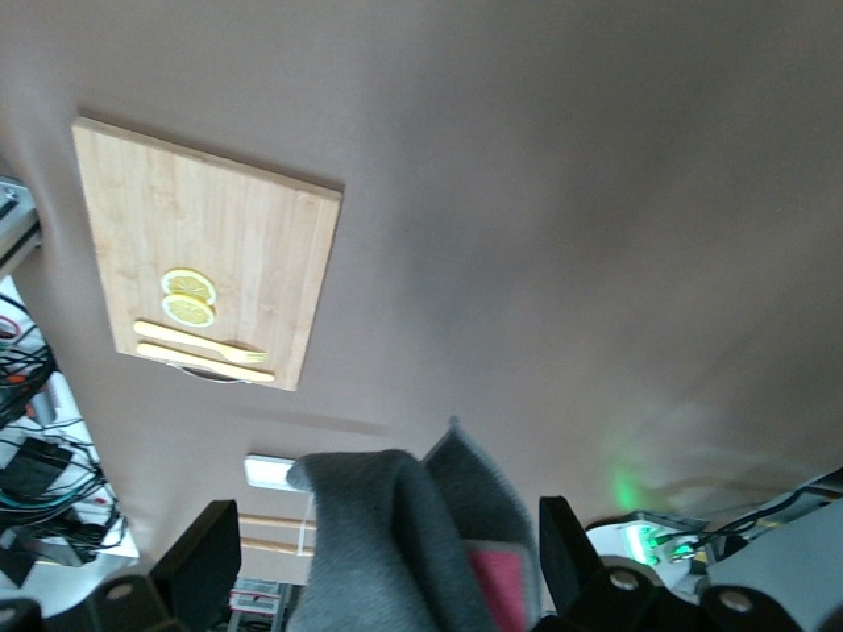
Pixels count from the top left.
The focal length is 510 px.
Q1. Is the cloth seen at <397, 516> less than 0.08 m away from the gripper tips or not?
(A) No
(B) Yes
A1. B

